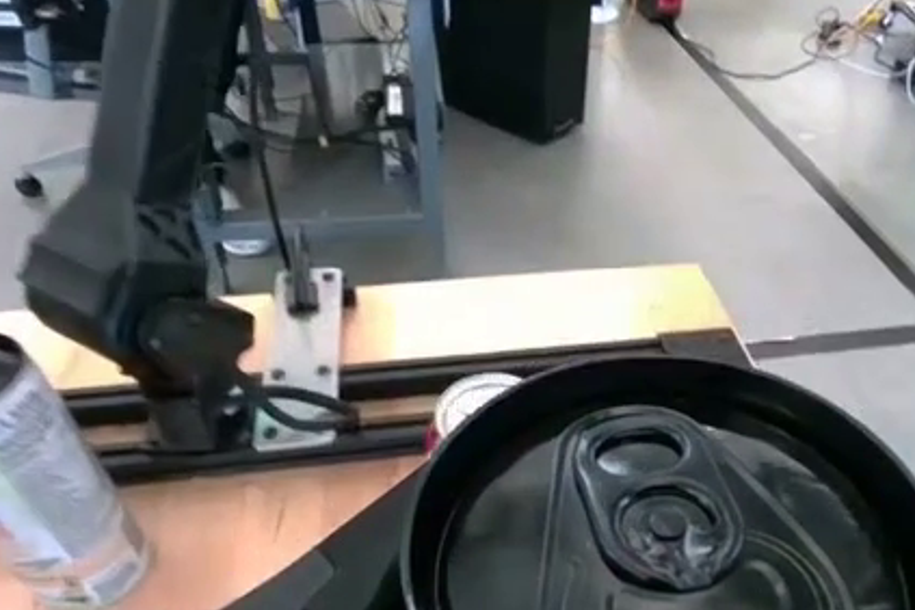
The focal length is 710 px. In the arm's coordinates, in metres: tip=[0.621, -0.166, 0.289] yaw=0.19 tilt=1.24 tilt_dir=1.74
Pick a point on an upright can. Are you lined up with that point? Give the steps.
Upright can: pixel (667, 531)
Spot straight below the gripper: (634, 499)
Error right in the image ≈ 0.000 m
Error up in the image ≈ -0.021 m
Image right, in the arm's axes = (cos(yaw), sin(yaw)) = (cos(0.19), sin(0.19)) = (0.982, 0.189)
Image up, in the arm's axes = (-sin(yaw), cos(yaw)) = (-0.189, 0.982)
Move = error right · image right + error up · image up = 0.000 · (0.982, 0.189) + (-0.021) · (-0.189, 0.982) = (0.004, -0.021) m
Target = tip + move = (0.621, -0.166) + (0.004, -0.021) = (0.625, -0.187) m
Distance to move = √(0.004² + (-0.021)²) = 0.021 m
Lined up (within 0.02 m)? 0.021 ≥ 0.02, so no
